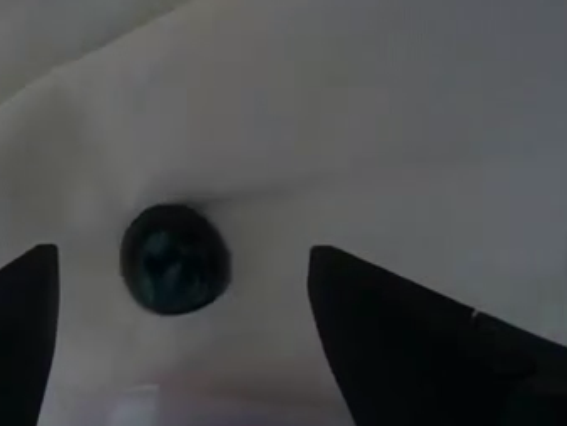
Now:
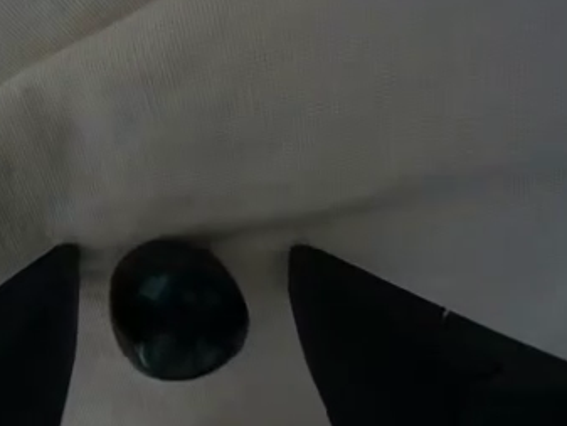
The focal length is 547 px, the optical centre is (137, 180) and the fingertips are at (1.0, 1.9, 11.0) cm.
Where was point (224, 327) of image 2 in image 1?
[212, 273]
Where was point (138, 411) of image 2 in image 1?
[139, 343]
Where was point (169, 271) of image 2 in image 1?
[168, 229]
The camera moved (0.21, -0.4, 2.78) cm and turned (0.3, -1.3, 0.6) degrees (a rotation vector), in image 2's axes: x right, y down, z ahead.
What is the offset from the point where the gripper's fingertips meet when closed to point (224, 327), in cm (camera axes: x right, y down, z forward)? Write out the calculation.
In image 1: (212, 273)
Lens distortion: small
With the camera's turn undone = (212, 273) rotated by (-0.3, 1.3, -0.6) degrees = (226, 275)
Parallax in y = 275 - 327 = -52 px
Pixels from centre = 275 - 180 = 95 px
Depth = (focal length · move down - pixels from centre · move ahead) / parallax = (547 · (-0.4) - 95 · 2.78) / (-52) = (-218.8 - 264.1) / (-52) = -482.9 / (-52) = 9.3 cm
Right of the camera = (x - centre x) · depth / focal length = (224 - 137) · 9.3 / 547 = 1.5 cm
Down from the camera = (y - centre y) · depth / focal length = (327 - 180) · 9.3 / 547 = 2.5 cm
From the fingertips = (right, down, depth) - fingertips = (1.5, 2.5, 9.3) - (1.0, 1.9, 11.0) = (0.5, 0.6, -1.7) cm
Between the fingers? yes
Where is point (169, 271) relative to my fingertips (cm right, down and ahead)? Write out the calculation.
In image 1: (168, 229)
Lens distortion: small
With the camera's turn undone = (168, 229) rotated by (-0.3, 1.3, -0.6) degrees = (181, 232)
Parallax in y = 232 - 271 = -39 px
Pixels from centre = 232 - 180 = 52 px
Depth = (focal length · move down - pixels from centre · move ahead) / parallax = (547 · (-0.4) - 52 · 2.78) / (-39) = (-218.8 - 144.56) / (-39) = -363.36 / (-39) = 9.3 cm
Right of the camera = (x - centre x) · depth / focal length = (169 - 137) · 9.3 / 547 = 0.5 cm
Down from the camera = (y - centre y) · depth / focal length = (271 - 180) · 9.3 / 547 = 1.5 cm
From the fingertips = (right, down, depth) - fingertips = (0.5, 1.5, 9.3) - (1.0, 1.9, 11.0) = (-0.5, -0.4, -1.7) cm
Between the fingers? yes
